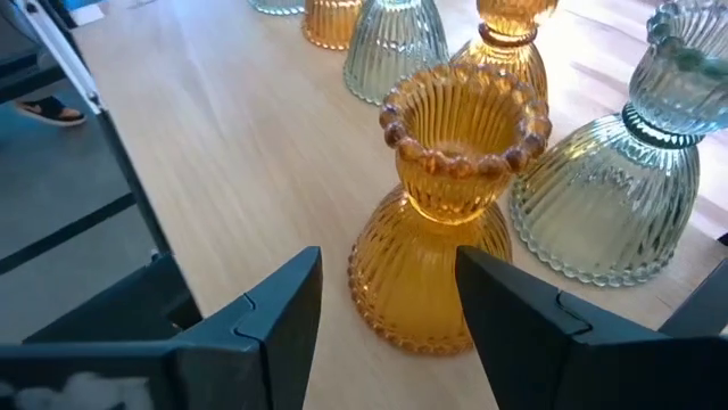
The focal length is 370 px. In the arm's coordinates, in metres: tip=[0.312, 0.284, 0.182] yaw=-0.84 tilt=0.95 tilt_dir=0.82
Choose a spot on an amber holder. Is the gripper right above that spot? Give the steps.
Amber holder: at (449, 216)
Where the gripper would land: (399, 289)
Error right in the picture ≈ 0.016 m
Error up in the picture ≈ 0.010 m
Picture right, in the arm's axes = (cos(yaw), sin(yaw)) = (cos(-0.84), sin(-0.84)) = (0.667, -0.745)
Picture up, in the arm's axes = (-sin(yaw), cos(yaw)) = (0.745, 0.667)
Move = error right · picture right + error up · picture up = 0.016 · (0.667, -0.745) + 0.010 · (0.745, 0.667) = (0.018, -0.005) m
New position = tip + move = (0.312, 0.284) + (0.018, -0.005) = (0.330, 0.279) m
Distance to move = √(0.018² + (-0.005)²) = 0.019 m
Lined up (within 0.02 m)? 0.019 < 0.02, so yes
